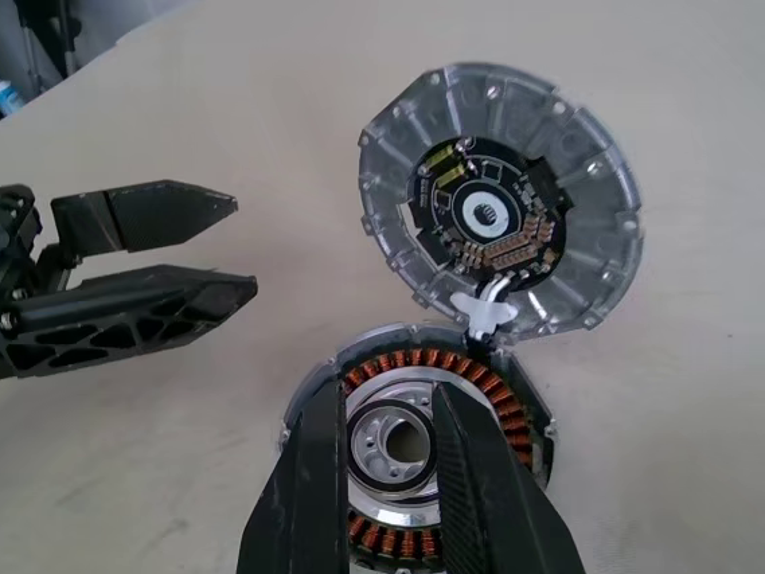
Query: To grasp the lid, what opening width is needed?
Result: 9.0 cm, roughly.
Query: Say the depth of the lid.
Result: 16.3 cm from the camera.
